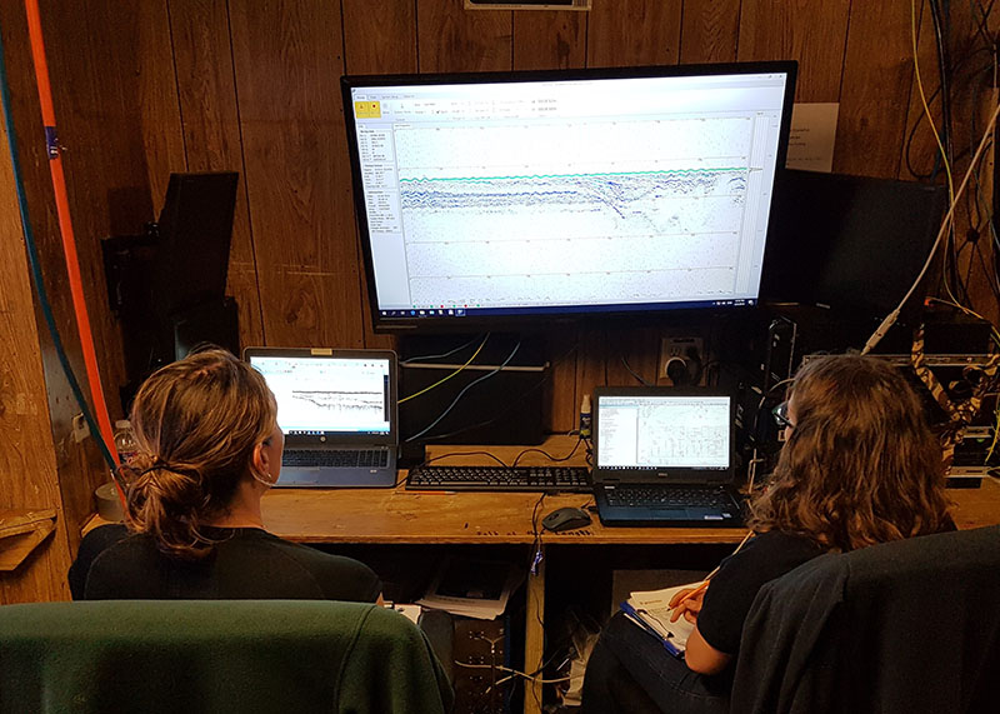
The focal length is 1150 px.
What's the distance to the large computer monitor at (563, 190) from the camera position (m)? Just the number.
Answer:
2.68
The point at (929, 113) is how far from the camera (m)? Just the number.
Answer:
2.85
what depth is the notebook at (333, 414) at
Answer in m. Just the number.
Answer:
2.86
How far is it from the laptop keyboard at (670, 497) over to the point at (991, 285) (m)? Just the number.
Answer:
1.03
